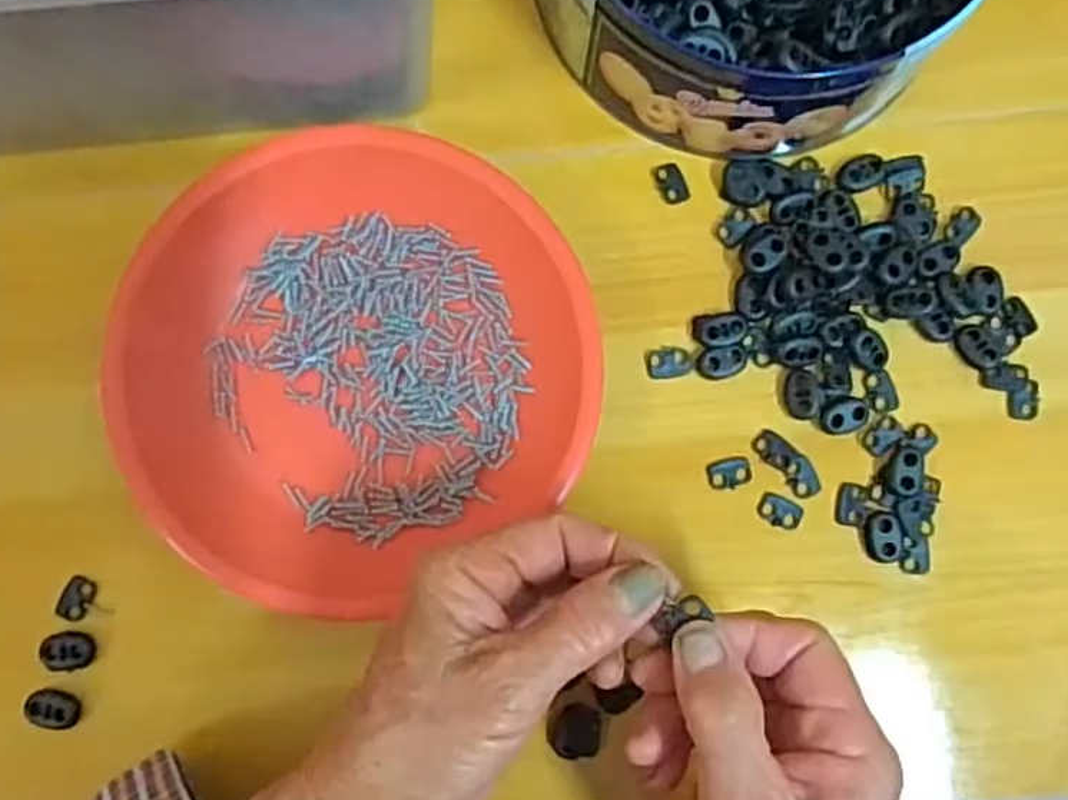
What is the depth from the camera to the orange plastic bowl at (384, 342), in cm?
36.6
